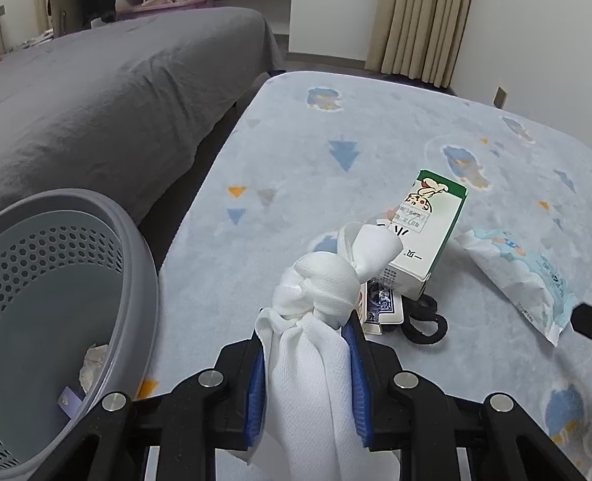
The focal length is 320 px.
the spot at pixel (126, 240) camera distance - 19.6 cm
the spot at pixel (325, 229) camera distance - 24.6 cm
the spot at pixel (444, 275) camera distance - 22.0 cm
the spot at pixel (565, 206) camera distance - 29.5 cm
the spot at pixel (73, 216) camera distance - 24.8 cm
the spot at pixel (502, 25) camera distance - 96.6 cm
